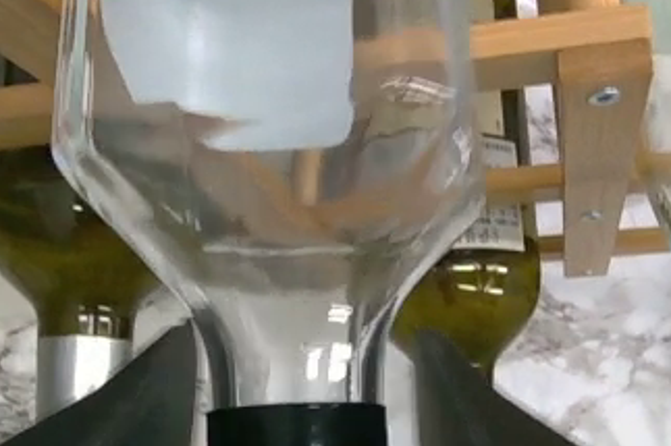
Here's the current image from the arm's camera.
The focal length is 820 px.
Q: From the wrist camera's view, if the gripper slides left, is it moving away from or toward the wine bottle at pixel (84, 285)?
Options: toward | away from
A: toward
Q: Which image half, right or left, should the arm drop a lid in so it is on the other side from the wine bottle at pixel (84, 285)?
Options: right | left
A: right
